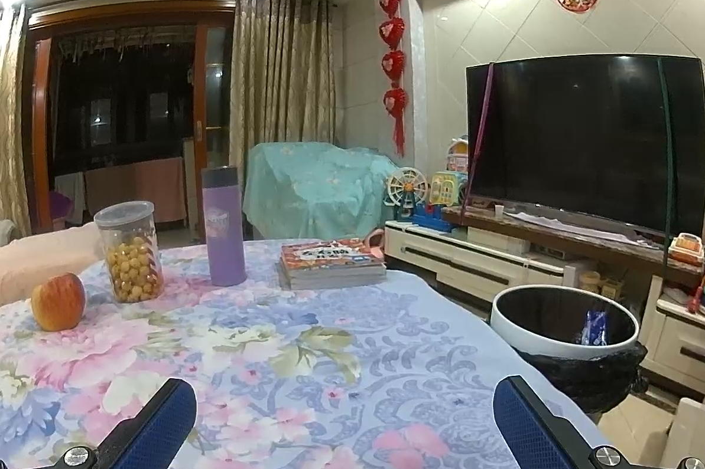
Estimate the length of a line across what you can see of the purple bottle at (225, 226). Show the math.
True size: about 6.2 cm
Edge pixels: (204, 228), (242, 225)
Size in pixels = sqrt((242 - 204)^2 + (228 - 225)^2) = 38 px
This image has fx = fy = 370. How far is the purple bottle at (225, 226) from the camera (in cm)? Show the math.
Depth = focal length * true size / size in pixels = 370 * 6.2 / 38 = 60.4 cm
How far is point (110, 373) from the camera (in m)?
0.321
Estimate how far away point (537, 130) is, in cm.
137.1
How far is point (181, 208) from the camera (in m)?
3.644
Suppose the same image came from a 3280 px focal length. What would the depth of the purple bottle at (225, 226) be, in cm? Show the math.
Depth = focal length * true size / size in pixels = 3280 * 6.2 / 38 = 535.2 cm
